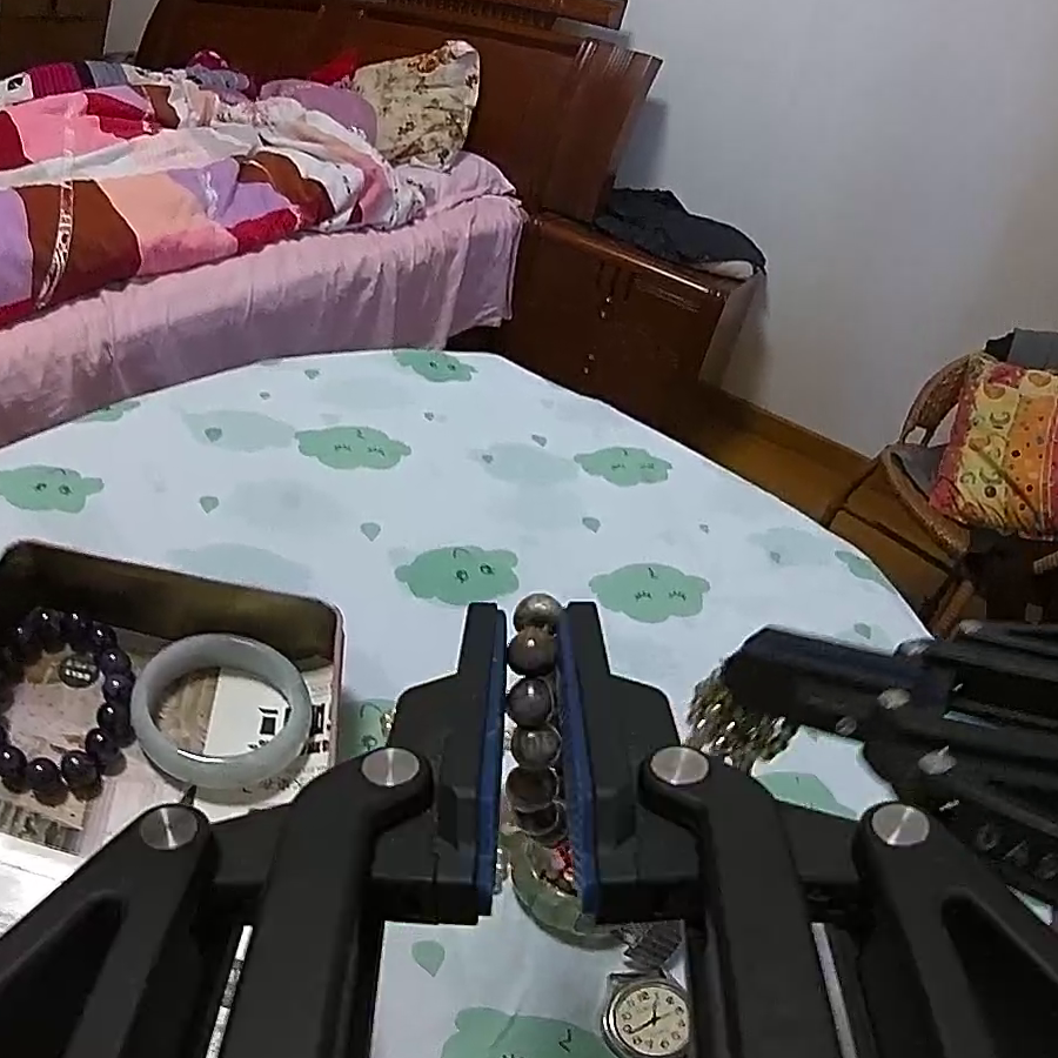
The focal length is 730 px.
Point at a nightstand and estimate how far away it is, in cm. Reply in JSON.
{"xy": [617, 325], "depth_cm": 169.5}
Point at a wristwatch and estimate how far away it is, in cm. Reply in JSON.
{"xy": [649, 1009], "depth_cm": 18.9}
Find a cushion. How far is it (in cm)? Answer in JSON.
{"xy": [421, 96], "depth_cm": 170.1}
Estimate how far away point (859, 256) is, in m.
1.729
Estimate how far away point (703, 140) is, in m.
1.806
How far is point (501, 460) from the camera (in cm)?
46.7
